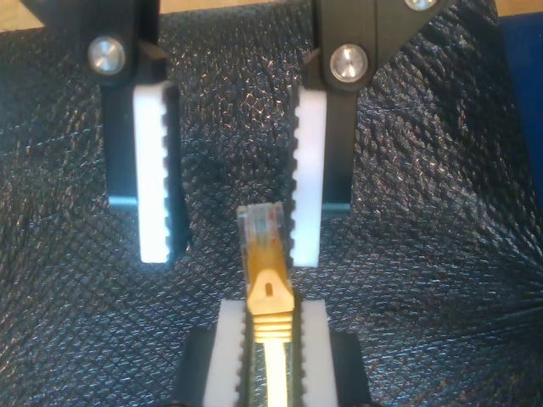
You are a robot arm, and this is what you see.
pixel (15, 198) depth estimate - 18.3 in
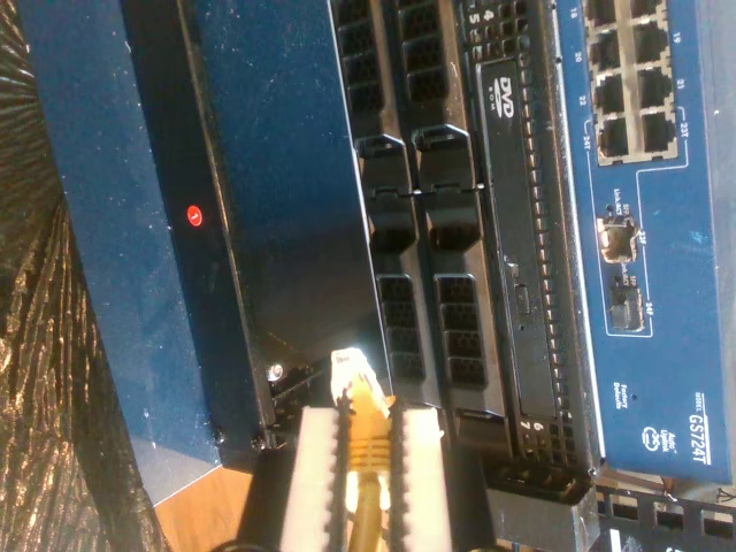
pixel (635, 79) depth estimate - 9.0 in
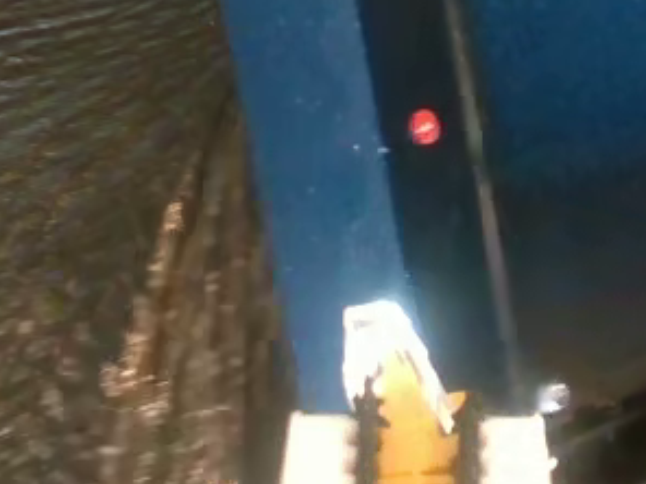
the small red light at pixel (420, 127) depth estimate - 16.5 in
